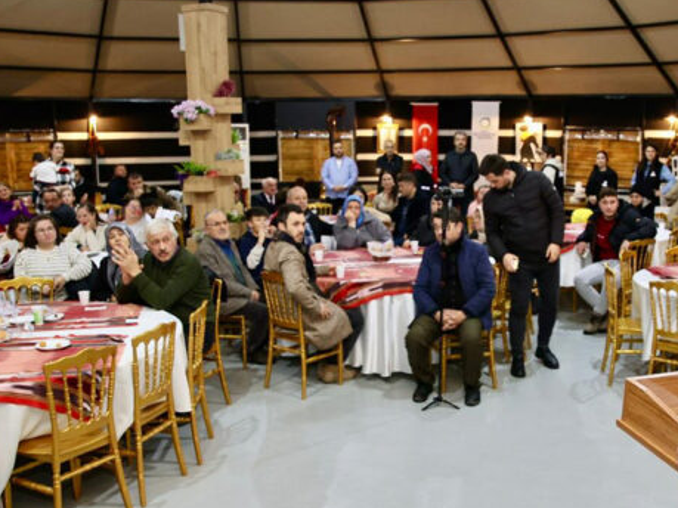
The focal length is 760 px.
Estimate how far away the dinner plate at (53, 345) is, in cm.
376.0
